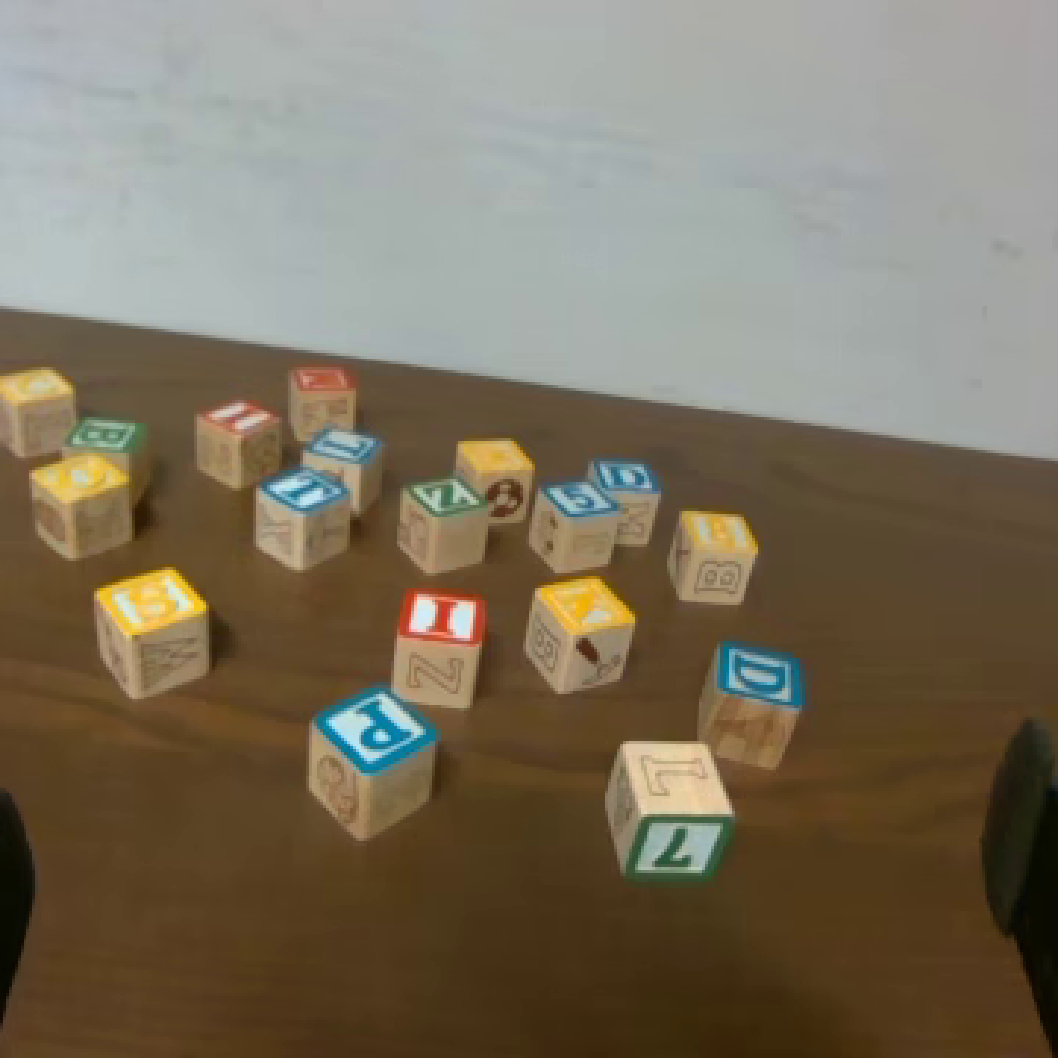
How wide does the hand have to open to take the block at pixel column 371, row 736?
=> 4.3cm
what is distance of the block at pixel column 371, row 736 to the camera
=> 29.3cm
